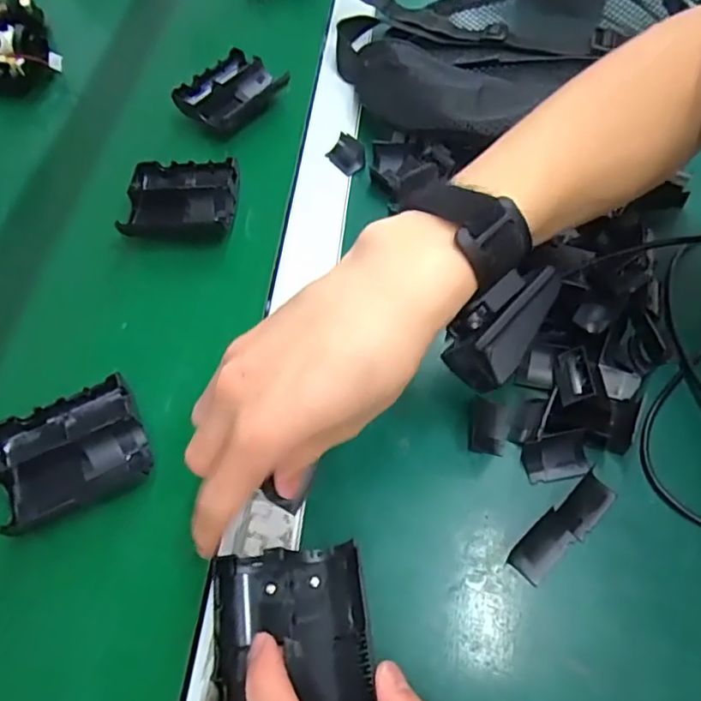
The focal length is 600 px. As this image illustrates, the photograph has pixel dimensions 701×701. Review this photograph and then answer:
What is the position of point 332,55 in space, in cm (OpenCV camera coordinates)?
(-1.7, -26.7, 53.9)

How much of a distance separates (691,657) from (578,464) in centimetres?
9.5

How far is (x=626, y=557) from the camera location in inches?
11.36

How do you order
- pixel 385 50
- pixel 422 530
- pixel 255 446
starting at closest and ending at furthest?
pixel 255 446 → pixel 422 530 → pixel 385 50

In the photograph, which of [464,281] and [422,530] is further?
[422,530]

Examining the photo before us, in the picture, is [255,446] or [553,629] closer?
[255,446]

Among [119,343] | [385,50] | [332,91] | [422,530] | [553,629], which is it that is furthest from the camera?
[119,343]

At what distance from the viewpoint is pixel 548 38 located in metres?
0.521

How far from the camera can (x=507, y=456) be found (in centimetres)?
32.1

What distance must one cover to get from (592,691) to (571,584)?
0.144 ft

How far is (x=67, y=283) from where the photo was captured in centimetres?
68.0

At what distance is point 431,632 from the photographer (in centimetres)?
28.0

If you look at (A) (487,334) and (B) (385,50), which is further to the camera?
(B) (385,50)

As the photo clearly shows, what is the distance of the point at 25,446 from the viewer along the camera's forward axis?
1.106 feet

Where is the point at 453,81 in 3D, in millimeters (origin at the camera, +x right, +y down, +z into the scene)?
(77, -201, 445)

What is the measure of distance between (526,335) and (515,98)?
9.12 inches

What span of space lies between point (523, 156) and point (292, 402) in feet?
0.525

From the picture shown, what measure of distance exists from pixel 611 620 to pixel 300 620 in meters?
0.143

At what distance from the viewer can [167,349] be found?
0.727 meters

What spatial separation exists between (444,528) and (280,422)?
0.376 feet

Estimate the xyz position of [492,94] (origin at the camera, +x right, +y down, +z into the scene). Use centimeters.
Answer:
(10.5, -19.0, 44.2)

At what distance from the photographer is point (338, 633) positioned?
27.0 centimetres

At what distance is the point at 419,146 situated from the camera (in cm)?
44.0
